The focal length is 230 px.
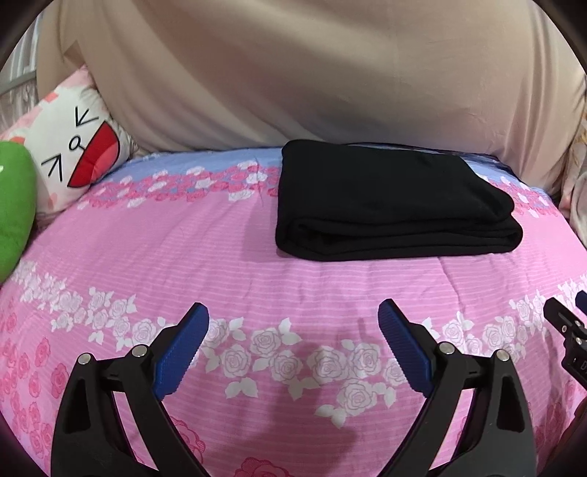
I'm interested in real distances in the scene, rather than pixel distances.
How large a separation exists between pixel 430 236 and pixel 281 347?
167 millimetres

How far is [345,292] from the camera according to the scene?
0.17 meters

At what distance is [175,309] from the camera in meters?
0.16

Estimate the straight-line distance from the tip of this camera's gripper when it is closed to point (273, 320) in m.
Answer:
0.04

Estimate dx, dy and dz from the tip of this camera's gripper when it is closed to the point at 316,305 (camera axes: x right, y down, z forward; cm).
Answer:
(1.9, 1.5, 3.3)

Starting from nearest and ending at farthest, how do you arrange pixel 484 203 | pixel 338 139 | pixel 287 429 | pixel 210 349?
pixel 287 429 < pixel 210 349 < pixel 484 203 < pixel 338 139

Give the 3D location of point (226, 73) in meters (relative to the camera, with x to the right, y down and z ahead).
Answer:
(-0.113, -0.284, 0.300)

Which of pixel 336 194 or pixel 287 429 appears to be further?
pixel 336 194

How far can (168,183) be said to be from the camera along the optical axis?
1.162 ft

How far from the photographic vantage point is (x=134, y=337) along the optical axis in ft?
0.44

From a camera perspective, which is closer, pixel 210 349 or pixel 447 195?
pixel 210 349

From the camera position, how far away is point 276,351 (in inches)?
5.33

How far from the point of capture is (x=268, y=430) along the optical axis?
9.4cm

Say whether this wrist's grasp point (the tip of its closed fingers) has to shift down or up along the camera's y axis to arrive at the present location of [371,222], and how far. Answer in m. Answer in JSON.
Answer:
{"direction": "up", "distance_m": 0.048}

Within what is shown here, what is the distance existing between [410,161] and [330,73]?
17.8cm

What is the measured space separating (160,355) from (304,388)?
8.9cm

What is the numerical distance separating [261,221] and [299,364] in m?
0.16

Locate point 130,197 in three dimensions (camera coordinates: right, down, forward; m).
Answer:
(-0.293, -0.076, 0.328)

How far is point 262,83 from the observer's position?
0.31 metres

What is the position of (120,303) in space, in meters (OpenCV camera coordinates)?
(-0.159, 0.060, 0.159)

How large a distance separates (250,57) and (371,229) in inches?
12.41

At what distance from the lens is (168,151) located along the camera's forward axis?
0.47m

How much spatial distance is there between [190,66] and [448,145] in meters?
0.53

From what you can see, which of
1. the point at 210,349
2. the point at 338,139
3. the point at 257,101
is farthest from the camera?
the point at 338,139

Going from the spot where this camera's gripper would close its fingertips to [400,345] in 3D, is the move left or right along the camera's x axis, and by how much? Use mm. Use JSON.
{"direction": "right", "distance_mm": 48}

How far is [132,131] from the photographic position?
0.42m

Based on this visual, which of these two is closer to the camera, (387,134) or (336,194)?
(336,194)
